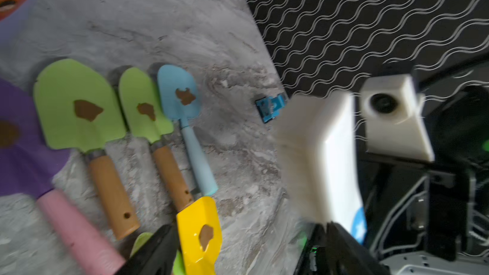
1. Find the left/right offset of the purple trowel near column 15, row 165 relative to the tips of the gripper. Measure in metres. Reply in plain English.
Estimate: 0.203 metres left.
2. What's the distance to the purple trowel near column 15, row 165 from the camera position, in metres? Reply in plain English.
Its depth is about 0.171 metres.
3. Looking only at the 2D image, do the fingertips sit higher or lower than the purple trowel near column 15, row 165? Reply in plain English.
In the 2D image, the fingertips appear lower than the purple trowel near column 15, row 165.
